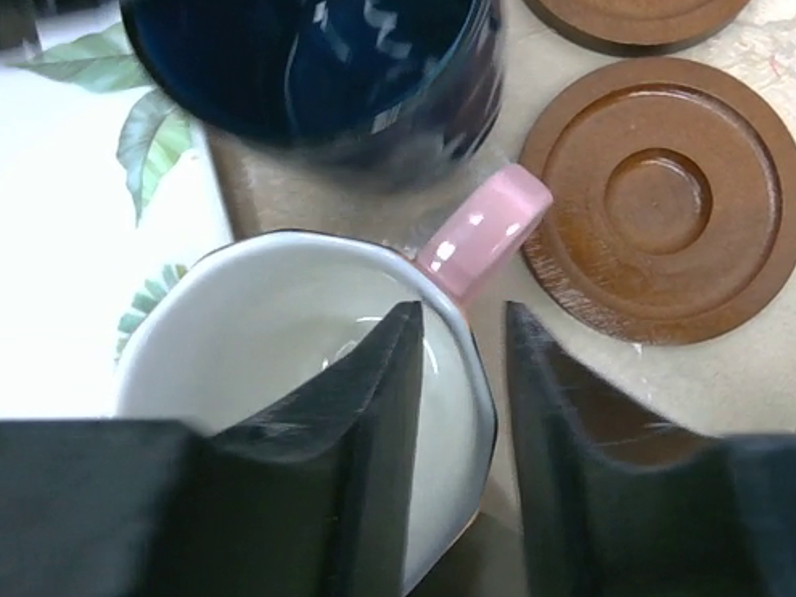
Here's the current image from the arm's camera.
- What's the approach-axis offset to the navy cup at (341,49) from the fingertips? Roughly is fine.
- 101mm more.
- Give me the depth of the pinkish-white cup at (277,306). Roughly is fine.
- The pinkish-white cup at (277,306) sits about 154mm away.
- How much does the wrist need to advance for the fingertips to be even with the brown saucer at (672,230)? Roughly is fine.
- About 74mm, forward only.
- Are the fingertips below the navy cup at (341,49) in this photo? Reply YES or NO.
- YES.
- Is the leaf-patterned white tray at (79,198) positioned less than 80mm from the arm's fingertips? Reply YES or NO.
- NO
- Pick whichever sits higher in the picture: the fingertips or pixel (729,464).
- In the picture, the fingertips appear higher than pixel (729,464).
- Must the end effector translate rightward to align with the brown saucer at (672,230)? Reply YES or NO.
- YES
